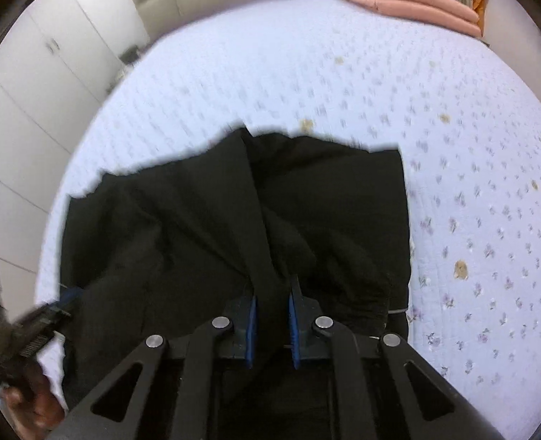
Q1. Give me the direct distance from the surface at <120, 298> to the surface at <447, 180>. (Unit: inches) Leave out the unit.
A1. 12.2

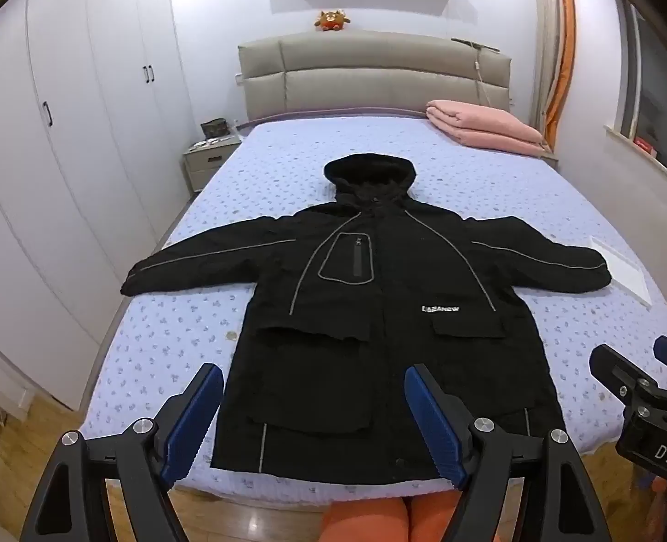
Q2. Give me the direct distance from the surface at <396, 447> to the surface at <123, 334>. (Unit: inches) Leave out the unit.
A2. 22.3

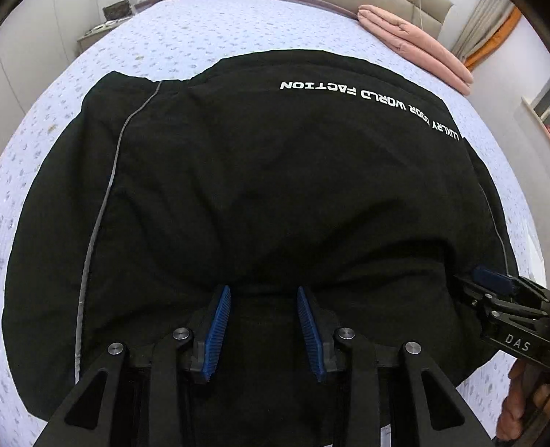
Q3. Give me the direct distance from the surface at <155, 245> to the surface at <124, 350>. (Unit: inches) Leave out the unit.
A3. 3.0

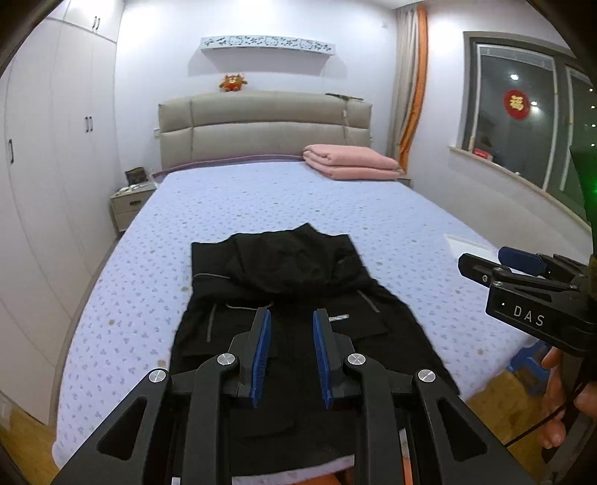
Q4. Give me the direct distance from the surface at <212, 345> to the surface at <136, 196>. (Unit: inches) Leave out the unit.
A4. 67.7

